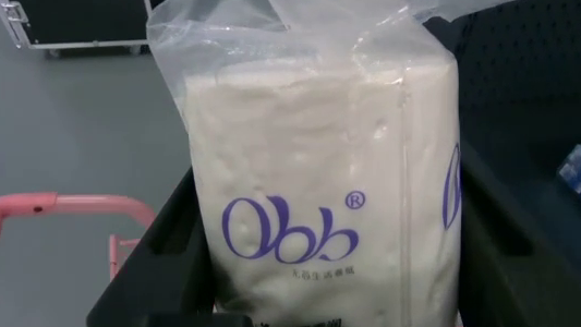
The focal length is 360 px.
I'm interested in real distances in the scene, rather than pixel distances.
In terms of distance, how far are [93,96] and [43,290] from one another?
1.142m

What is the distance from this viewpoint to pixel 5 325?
3.943ft

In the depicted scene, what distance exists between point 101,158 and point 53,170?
20.0 cm

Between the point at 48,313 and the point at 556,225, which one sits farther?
the point at 48,313

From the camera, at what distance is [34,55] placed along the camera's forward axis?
6.983 ft

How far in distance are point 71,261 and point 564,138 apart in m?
1.531

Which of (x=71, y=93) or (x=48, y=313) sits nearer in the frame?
(x=48, y=313)

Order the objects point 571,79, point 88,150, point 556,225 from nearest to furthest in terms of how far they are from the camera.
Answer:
point 556,225 → point 571,79 → point 88,150

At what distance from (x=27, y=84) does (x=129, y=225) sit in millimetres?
1261

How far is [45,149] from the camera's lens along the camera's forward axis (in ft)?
5.734

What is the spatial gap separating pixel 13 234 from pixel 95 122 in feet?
2.236

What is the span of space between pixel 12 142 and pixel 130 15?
34.53 inches

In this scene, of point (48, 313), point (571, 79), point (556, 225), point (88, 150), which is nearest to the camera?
point (556, 225)

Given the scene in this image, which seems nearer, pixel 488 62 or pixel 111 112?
pixel 488 62

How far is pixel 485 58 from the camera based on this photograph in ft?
1.664

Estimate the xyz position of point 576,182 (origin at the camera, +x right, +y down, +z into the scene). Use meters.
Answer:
(0.349, 0.023, 0.433)

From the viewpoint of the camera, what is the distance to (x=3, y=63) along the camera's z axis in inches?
86.39

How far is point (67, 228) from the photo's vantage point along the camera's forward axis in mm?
1455

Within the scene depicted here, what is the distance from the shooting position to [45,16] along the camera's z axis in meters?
1.918

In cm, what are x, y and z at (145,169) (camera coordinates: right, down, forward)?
(-67.4, 2.8, 169.4)

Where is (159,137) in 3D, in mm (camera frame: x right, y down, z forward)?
(-663, -129, 1843)

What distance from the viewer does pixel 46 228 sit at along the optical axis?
145.0cm

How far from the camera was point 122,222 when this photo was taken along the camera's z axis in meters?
1.441
